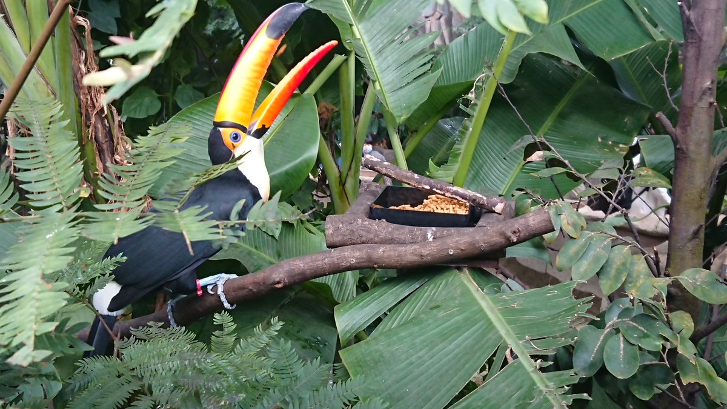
The thick wooden branch at (352, 263) and the large green leaf at (556, 119): which one is nearer to the camera?
A: the large green leaf
B: the thick wooden branch
B: the thick wooden branch
What's the distance to the black feeding tray at (417, 216) from the camera position?
A: 995 mm
B: 663 mm
A: 995 mm
Check whether the distance from the camera to the spot at (578, 134) exceeds 600 mm.
A: Yes
B: No
A: Yes
